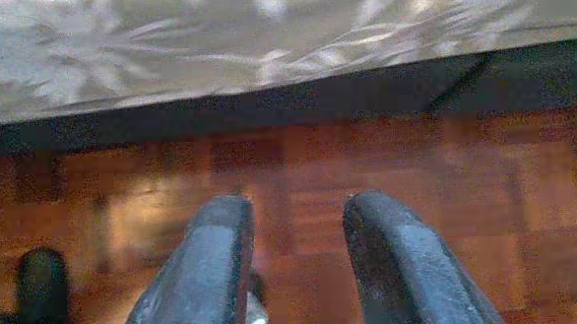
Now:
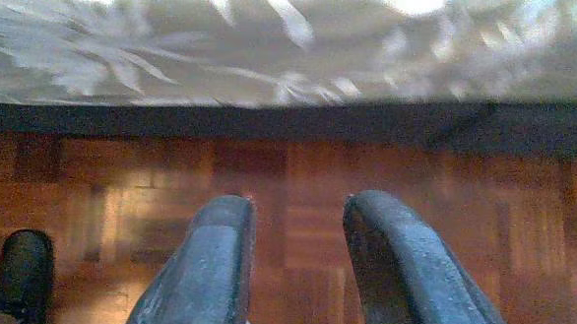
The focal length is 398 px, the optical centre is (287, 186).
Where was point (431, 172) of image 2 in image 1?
[434, 141]
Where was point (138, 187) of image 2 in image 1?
[141, 193]
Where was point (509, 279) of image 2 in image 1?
[528, 239]
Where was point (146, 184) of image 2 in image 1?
[149, 189]
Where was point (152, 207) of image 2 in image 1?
[158, 211]
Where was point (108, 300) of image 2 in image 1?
[126, 309]
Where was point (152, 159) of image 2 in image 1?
[151, 163]
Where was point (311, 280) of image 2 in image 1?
[325, 264]
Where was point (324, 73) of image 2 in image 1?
[307, 45]
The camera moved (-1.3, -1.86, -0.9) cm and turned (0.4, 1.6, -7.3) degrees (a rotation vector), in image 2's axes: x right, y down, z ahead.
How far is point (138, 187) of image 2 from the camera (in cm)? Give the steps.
Same point in image 1: (141, 193)
Lens distortion: small
Corrected for the turn = (141, 193) rotated by (-0.4, -1.6, 7.3) degrees = (128, 176)
Shift in y = 176 - 187 = -11 px
Pixels from centre = 176 - 186 = -10 px
Depth = (focal length * move down - pixels from centre * move ahead) / shift = (398 * (-1.86) - (-10) * (-0.9)) / (-11) = (-740.28 - 9) / (-11) = -749.28 / (-11) = 68.1 cm
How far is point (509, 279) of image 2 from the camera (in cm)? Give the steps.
Same point in image 1: (528, 239)
Lens distortion: small
Corrected for the turn = (528, 239) rotated by (-0.4, -1.6, 7.3) degrees = (505, 270)
Shift in y = 270 - 279 = -9 px, too small to triangulate
Depth: about 73.8 cm
